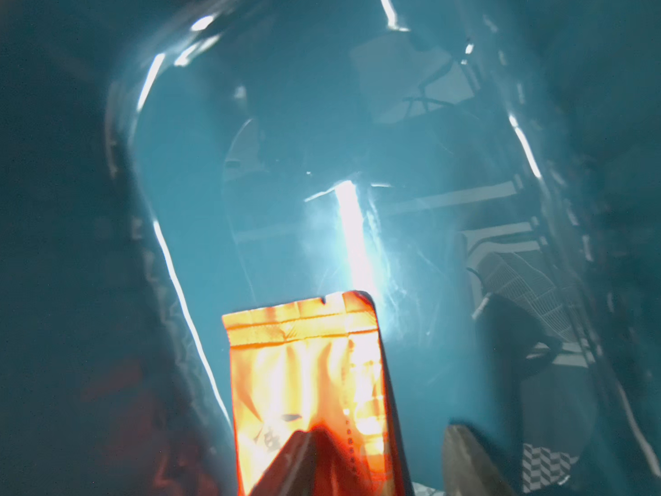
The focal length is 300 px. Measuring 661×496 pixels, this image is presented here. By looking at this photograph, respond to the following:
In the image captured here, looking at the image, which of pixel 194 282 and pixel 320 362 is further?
pixel 194 282

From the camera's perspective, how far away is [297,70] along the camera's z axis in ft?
0.35

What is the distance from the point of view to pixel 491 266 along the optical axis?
88mm

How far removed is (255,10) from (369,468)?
14.2 centimetres

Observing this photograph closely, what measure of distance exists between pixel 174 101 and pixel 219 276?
0.06 m

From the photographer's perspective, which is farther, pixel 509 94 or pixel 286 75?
pixel 286 75

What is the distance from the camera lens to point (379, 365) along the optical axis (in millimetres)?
91

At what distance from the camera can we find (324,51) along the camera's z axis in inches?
4.07

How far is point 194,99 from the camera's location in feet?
0.38

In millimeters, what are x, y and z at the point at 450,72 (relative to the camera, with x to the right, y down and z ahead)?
(37, -50, 92)

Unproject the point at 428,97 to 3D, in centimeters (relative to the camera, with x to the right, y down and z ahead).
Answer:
(3.1, -4.4, 9.5)

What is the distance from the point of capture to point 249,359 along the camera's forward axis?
4.06 inches

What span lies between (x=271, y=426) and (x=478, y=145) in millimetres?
106

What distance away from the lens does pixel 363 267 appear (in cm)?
9.8

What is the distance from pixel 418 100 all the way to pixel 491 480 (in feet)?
0.32

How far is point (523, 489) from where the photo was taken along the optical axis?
8.2 cm

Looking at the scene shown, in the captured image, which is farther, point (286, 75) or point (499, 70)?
point (286, 75)

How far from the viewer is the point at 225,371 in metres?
0.11

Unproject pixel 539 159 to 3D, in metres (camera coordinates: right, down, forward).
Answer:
(0.060, -0.024, 0.083)

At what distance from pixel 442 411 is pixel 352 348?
33 mm
